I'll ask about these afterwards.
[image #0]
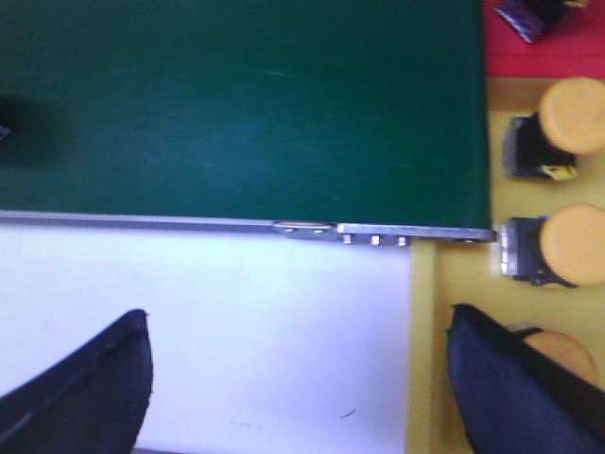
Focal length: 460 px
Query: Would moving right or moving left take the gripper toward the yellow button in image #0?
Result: Right.
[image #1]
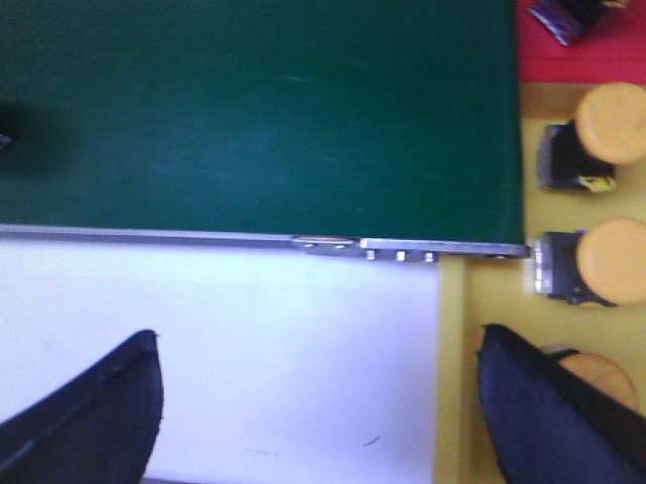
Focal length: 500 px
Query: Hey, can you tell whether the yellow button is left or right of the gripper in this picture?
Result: Right.
